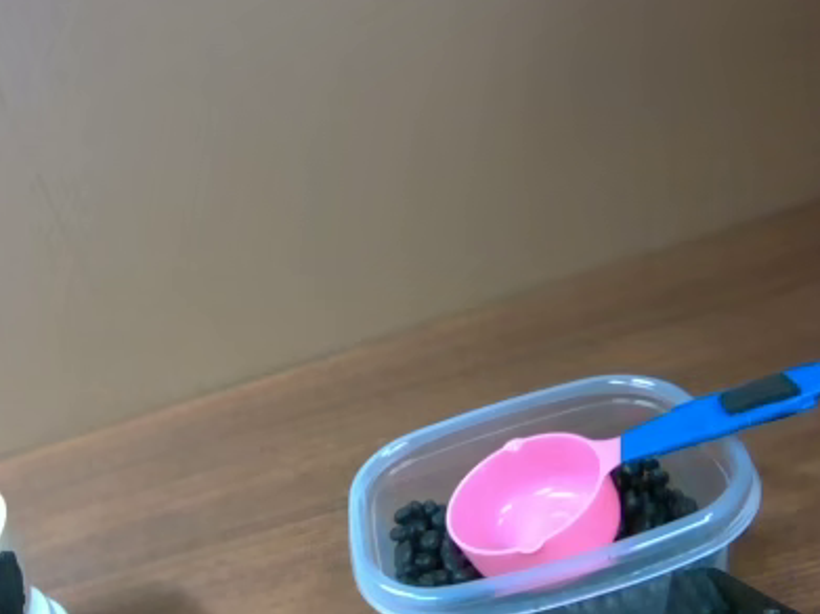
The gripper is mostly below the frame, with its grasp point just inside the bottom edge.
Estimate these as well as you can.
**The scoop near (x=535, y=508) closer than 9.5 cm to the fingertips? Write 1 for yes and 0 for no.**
0

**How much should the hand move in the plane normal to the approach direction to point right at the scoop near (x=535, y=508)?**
right 8.1 cm and down 12.2 cm

